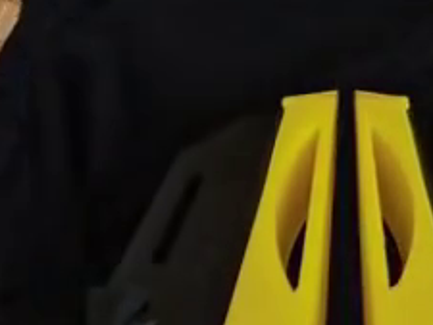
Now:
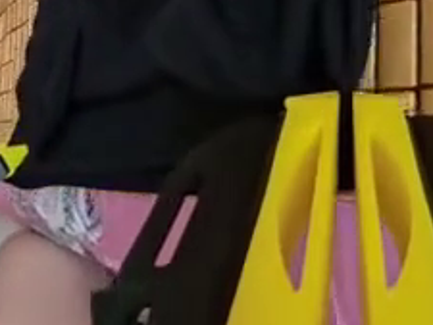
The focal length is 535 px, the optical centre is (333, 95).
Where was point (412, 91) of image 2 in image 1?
out of view
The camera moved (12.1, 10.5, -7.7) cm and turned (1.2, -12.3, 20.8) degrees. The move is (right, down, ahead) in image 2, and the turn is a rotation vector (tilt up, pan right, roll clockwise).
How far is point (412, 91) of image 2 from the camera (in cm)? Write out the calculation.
Match in image 1: out of view, so can't triangulate
Depth ≈ 21.4 cm
